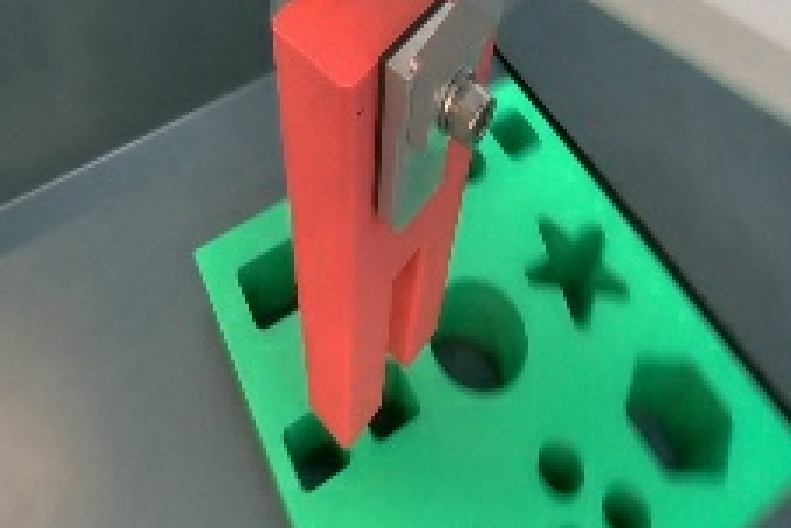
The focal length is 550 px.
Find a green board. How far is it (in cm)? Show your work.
Position in the image: (575, 445)
Endpoints: (292, 525), (690, 305)
Apparent span = √((690 - 292)² + (525 - 305)²) = 455 px
Physical span ≈ 22.8 cm
Distance = focal length · physical span / apparent span = 550 · 22.8 / 455 = 27.6 cm
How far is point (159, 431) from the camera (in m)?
0.315
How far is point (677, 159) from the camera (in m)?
0.360
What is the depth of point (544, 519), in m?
0.246
